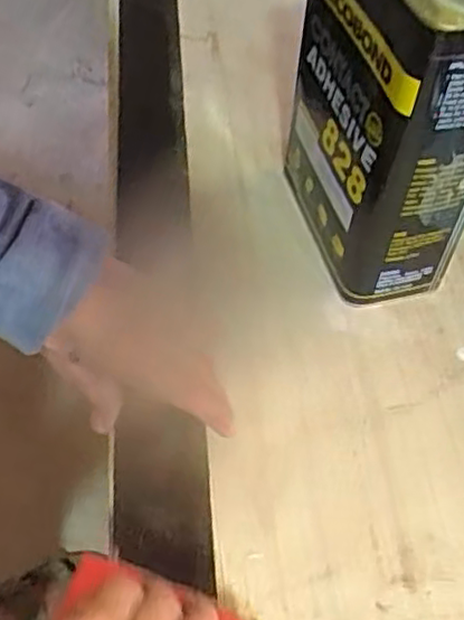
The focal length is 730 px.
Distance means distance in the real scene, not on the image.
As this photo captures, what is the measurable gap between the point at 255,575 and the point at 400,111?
0.283m

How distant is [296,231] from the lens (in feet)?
1.921

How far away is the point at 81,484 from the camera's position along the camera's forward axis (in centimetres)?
131.6

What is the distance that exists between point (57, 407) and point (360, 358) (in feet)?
2.910

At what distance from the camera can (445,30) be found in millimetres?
355

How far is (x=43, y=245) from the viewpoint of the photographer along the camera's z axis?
0.420m

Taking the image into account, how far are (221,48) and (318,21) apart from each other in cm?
26.2

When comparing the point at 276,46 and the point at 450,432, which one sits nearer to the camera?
the point at 450,432

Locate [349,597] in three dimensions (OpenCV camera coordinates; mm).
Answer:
(69, 169, 433)

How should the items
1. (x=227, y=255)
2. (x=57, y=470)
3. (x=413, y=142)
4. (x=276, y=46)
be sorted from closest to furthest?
(x=413, y=142), (x=227, y=255), (x=276, y=46), (x=57, y=470)

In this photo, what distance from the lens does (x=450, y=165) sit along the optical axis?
17.09 inches

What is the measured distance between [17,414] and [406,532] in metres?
0.995

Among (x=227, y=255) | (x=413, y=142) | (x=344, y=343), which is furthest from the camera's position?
(x=227, y=255)

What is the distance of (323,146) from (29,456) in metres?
0.994

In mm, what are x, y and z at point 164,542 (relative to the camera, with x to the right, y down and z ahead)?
(-40, 141, 449)

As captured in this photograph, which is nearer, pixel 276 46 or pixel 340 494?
pixel 340 494

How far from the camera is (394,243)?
490 mm

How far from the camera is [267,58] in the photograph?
2.302 feet

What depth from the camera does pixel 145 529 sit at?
0.451 m

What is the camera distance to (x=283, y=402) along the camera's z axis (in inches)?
20.03

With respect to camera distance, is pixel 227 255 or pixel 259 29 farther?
pixel 259 29

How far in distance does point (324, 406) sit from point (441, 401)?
0.271 feet

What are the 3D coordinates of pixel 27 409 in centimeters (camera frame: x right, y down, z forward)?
(-36.1, 17.5, 131.9)
